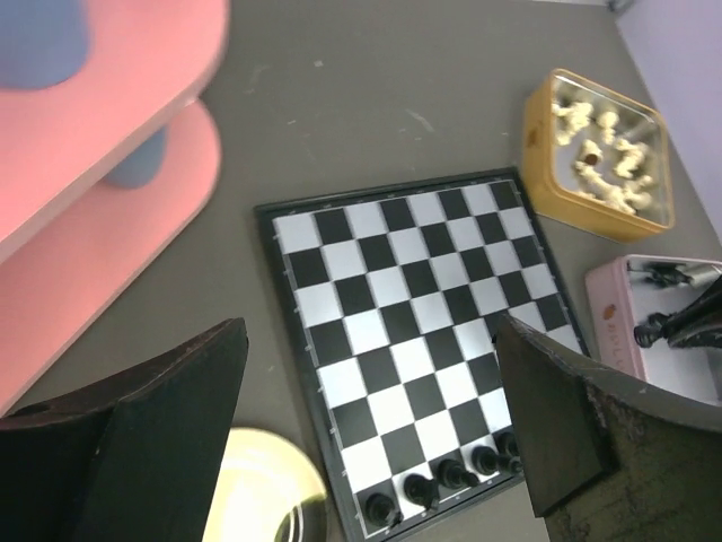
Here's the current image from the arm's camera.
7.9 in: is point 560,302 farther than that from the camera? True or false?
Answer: True.
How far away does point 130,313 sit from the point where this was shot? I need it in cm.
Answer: 36.7 cm.
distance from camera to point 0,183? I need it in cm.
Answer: 19.2 cm.
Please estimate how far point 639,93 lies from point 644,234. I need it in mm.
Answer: 291 mm.
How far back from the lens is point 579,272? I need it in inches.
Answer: 21.2 in.
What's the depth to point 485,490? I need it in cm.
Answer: 39.8 cm.
